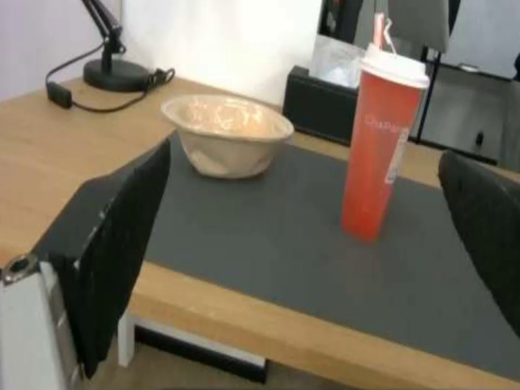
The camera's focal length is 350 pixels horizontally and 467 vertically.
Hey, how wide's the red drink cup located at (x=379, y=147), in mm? The red drink cup located at (x=379, y=147): about 68 millimetres.
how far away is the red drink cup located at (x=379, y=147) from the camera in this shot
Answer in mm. The depth is 441 millimetres.
